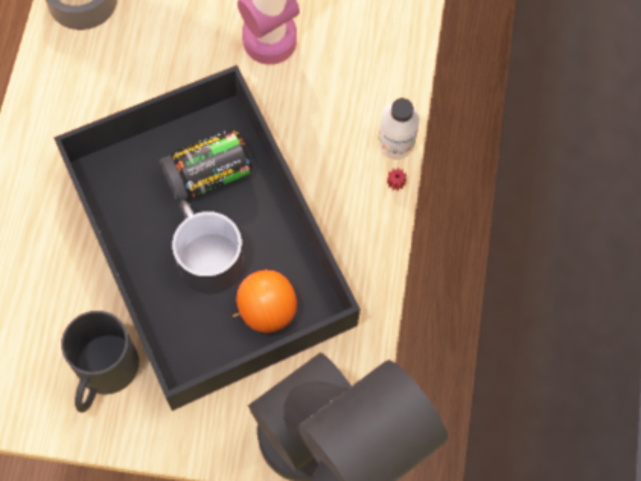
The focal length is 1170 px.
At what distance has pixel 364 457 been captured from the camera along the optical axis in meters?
1.03

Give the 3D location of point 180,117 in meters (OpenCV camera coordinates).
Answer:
(-0.194, -0.170, 1.630)

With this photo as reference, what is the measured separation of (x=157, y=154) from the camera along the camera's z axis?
1.61 metres

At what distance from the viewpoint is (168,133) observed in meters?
1.62

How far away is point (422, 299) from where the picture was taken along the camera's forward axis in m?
2.53

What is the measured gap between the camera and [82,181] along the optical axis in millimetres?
1594

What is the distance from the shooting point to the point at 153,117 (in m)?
1.59

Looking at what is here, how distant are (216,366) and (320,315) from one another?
0.485 feet

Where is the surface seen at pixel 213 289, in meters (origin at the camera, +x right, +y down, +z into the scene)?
(-0.137, 0.064, 1.526)

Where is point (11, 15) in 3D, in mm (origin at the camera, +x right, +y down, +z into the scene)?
(-721, -525, 2757)

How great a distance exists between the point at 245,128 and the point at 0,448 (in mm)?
525

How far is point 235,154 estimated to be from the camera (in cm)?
154.3

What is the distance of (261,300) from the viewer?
4.789 ft

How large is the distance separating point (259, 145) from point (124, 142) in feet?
0.61

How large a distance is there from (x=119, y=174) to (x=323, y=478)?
2.201 ft

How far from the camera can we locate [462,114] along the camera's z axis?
268.8cm
